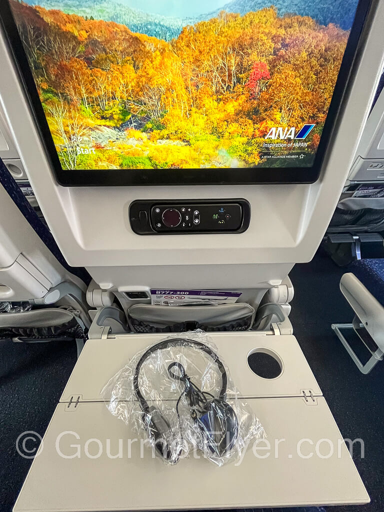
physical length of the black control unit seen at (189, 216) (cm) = 16.1
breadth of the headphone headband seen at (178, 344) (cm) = 12.9
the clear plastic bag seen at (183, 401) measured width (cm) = 20.1
